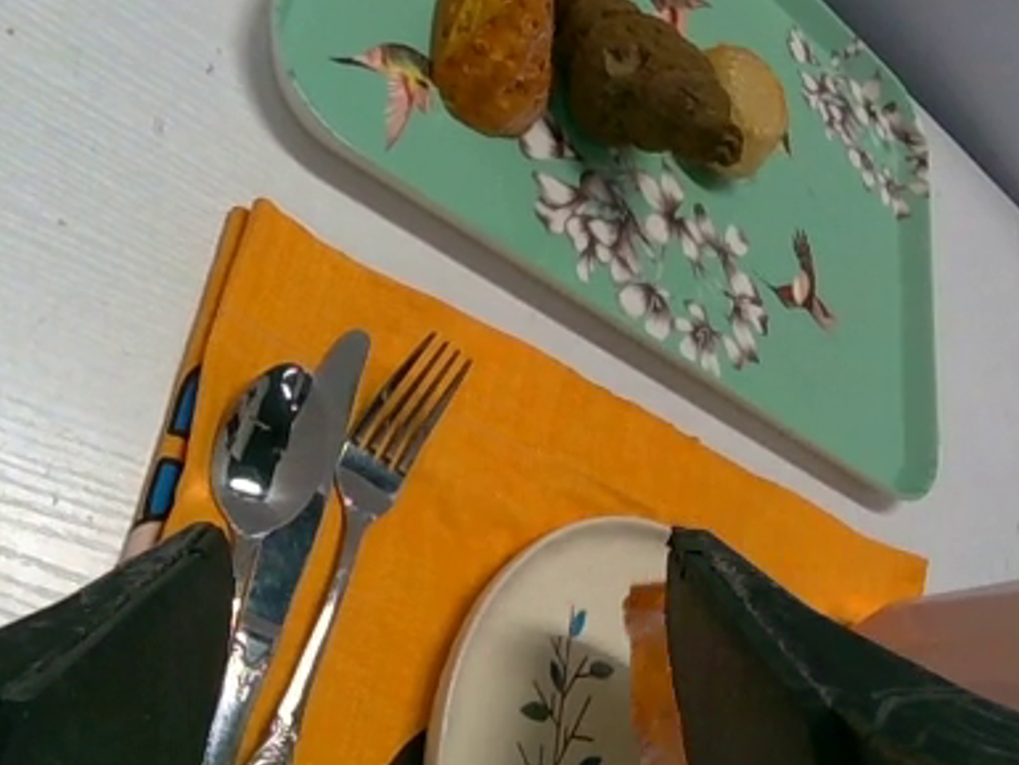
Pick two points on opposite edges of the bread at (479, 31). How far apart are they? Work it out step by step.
Physical span ≈ 4.8 cm
Opposite edges: (435, 31), (551, 31)
Span in the image = 551 − 435 = 116 px
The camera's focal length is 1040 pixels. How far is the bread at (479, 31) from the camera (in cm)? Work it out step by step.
Depth = focal length × physical span / span in the image = 1040 × 4.8 / 116 = 43.0 cm
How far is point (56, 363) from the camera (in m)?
0.300
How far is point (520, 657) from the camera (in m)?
0.372
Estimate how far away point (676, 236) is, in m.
0.507
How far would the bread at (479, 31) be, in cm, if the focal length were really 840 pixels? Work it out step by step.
Depth = focal length × physical span / span in the image = 840 × 4.8 / 116 = 34.8 cm
